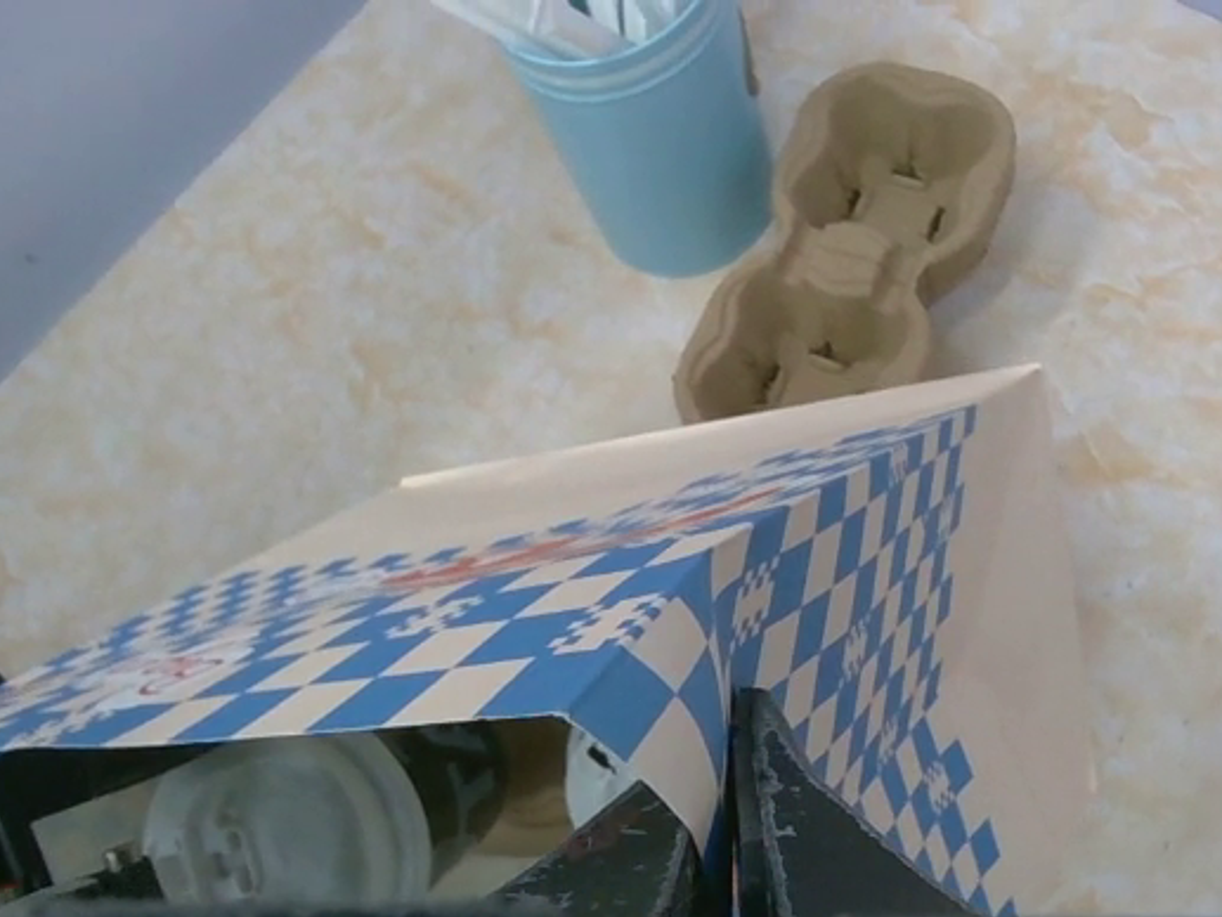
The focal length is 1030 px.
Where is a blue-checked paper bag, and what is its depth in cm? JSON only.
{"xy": [807, 554], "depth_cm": 15.9}
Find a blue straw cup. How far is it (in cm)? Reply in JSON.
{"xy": [653, 112], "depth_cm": 44.6}
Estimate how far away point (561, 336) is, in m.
0.566
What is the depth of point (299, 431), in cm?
58.0
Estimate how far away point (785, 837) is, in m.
0.091
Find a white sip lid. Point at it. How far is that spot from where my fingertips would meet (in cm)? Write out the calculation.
Where the fingertips would meet: pixel (734, 715), depth ≈ 14.9 cm
White sip lid: pixel (284, 816), depth ≈ 29.9 cm
Ahead = object depth − fingertip depth = 29.9 − 14.9 = 15.0 cm
Right of the fingertips ≈ -13.6 cm
Down from the fingertips ≈ 5.1 cm
Straight-line distance = √(ahead² + right² + down²) = √(15.0² + (-13.6)² + 5.1²) = 20.9 cm
